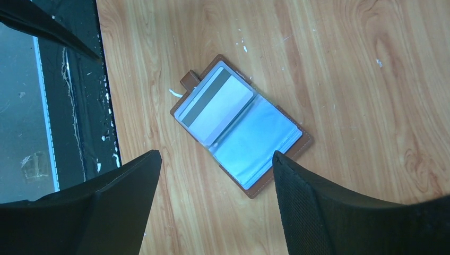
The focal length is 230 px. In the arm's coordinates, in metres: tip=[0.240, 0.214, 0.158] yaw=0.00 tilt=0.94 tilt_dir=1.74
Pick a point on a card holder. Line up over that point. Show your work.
Card holder: at (238, 148)
Spot straight below the gripper: (242, 148)
Error right in the picture: about -0.004 m
Error up in the picture: about 0.000 m
Picture right, in the arm's axes = (cos(yaw), sin(yaw)) = (cos(0.00), sin(0.00)) = (1.000, 0.000)
Picture up, in the arm's axes = (-sin(yaw), cos(yaw)) = (0.000, 1.000)
Move = error right * picture right + error up * picture up = -0.004 * (1.000, 0.000) + 0.000 * (0.000, 1.000) = (-0.004, 0.000) m
New position = tip + move = (0.240, 0.214) + (-0.004, 0.000) = (0.236, 0.214) m
Length of the move = sqrt((-0.004)^2 + 0.000^2) = 0.004 m
Already lined up (within 0.02 m)? 0.004 < 0.02, so yes
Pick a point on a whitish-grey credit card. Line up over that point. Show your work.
Whitish-grey credit card: at (222, 94)
Spot straight below the gripper: (242, 148)
Error right in the picture: about -0.024 m
Error up in the picture: about 0.066 m
Picture right, in the arm's axes = (cos(yaw), sin(yaw)) = (cos(0.00), sin(0.00)) = (1.000, 0.000)
Picture up, in the arm's axes = (-sin(yaw), cos(yaw)) = (0.000, 1.000)
Move = error right * picture right + error up * picture up = -0.024 * (1.000, 0.000) + 0.066 * (0.000, 1.000) = (-0.024, 0.066) m
New position = tip + move = (0.240, 0.214) + (-0.024, 0.066) = (0.216, 0.280) m
Length of the move = sqrt((-0.024)^2 + 0.066^2) = 0.070 m
Already lined up (within 0.02 m)? 0.070 >= 0.02, so no
